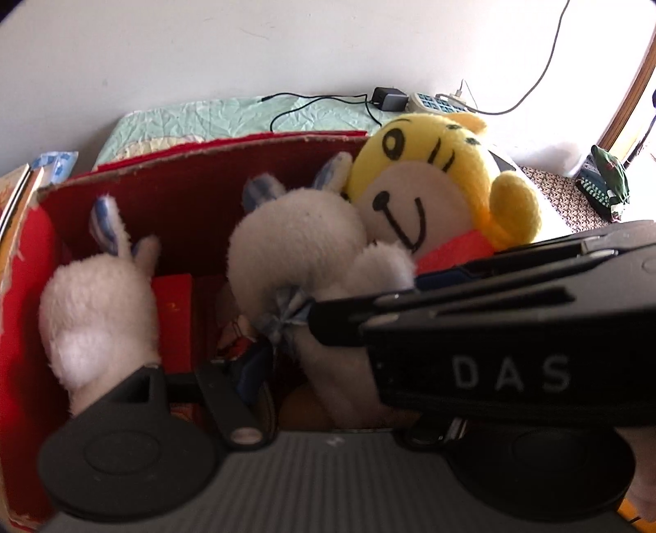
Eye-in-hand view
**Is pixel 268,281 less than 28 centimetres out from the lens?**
Yes

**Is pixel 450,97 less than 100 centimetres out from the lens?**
Yes

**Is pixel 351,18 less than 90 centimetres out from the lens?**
Yes

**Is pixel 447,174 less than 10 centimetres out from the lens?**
No

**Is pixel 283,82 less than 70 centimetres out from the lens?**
Yes

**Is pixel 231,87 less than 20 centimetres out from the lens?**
No

